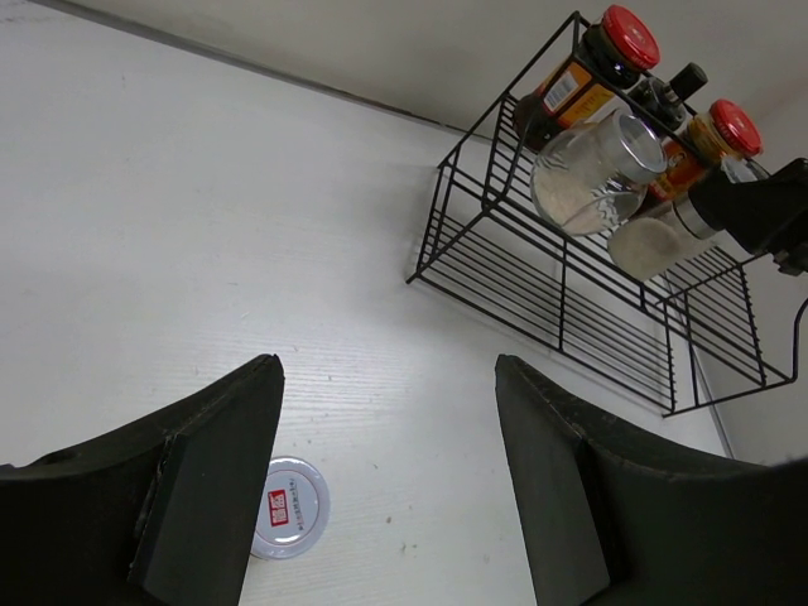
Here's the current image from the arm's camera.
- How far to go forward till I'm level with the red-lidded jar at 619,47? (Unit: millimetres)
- Close to 354 millimetres.
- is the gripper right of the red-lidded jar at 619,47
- No.
